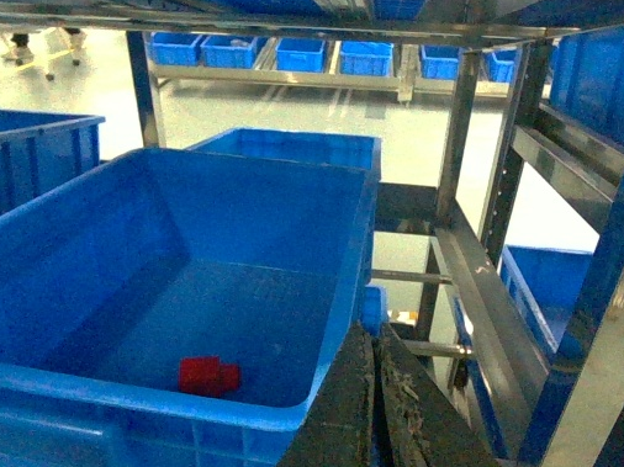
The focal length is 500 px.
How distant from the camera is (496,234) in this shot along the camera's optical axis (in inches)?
40.89

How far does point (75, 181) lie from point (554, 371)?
0.493 metres

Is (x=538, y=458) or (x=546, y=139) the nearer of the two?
(x=538, y=458)

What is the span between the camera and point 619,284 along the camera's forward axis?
11.19 inches

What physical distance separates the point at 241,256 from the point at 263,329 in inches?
5.97

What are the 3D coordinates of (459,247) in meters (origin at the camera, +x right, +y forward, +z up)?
(0.282, 0.943, -0.027)

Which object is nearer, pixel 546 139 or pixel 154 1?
pixel 154 1

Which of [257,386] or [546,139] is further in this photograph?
[546,139]

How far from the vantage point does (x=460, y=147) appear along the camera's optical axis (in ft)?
3.258

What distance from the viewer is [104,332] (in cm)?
56.5

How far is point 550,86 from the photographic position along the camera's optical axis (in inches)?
37.87

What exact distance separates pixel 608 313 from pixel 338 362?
276mm

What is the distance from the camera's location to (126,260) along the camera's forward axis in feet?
2.143

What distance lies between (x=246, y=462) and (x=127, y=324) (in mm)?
370

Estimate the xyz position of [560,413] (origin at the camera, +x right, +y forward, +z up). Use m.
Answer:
(0.176, 0.347, -0.128)

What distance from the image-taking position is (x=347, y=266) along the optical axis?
390mm

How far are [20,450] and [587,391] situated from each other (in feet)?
1.141

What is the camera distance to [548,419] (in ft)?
1.212

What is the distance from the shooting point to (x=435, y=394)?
0.077m

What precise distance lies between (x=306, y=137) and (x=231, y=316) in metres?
0.555

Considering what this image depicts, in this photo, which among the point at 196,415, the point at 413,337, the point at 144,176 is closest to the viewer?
the point at 196,415

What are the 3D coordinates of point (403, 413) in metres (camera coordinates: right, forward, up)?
(0.014, 0.076, -0.028)

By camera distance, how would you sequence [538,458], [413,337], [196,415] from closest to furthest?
[196,415], [538,458], [413,337]
